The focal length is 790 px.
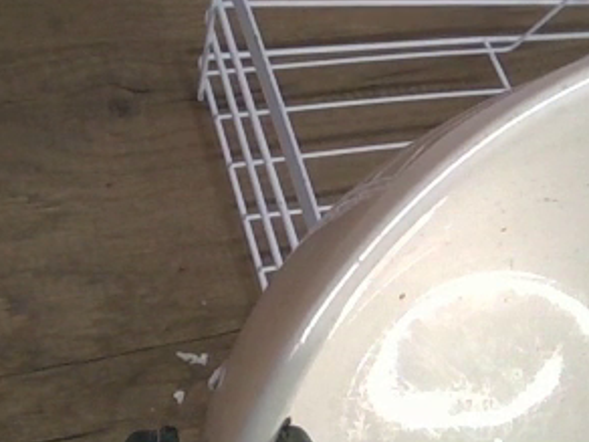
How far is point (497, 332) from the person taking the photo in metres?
0.14

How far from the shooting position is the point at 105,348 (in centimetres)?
36.4

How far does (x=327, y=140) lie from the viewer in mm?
459

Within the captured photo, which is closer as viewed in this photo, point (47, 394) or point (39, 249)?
point (47, 394)

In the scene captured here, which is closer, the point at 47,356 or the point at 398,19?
the point at 47,356

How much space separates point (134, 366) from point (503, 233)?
0.27 meters

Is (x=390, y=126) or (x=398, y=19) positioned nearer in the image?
(x=390, y=126)

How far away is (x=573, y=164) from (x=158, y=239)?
0.979ft

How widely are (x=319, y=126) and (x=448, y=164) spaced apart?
38.2cm

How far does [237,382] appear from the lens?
83 mm

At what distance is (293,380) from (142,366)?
0.989ft

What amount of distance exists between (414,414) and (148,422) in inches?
9.84

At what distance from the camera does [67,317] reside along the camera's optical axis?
0.36 meters

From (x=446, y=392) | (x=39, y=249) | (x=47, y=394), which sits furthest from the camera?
(x=39, y=249)

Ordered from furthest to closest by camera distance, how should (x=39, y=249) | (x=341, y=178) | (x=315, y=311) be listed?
(x=341, y=178) > (x=39, y=249) > (x=315, y=311)

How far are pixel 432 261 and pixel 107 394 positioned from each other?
263 millimetres

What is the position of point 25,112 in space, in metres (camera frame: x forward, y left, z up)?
(0.404, 0.142, 0.057)

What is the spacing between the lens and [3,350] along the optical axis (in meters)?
0.35

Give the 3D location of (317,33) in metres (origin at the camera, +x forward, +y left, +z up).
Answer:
(0.498, -0.014, 0.118)

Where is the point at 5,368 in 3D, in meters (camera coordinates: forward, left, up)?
(0.343, 0.129, -0.066)

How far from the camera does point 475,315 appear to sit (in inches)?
5.22

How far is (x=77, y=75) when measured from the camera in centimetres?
42.5

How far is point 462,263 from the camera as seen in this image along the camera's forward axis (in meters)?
0.13
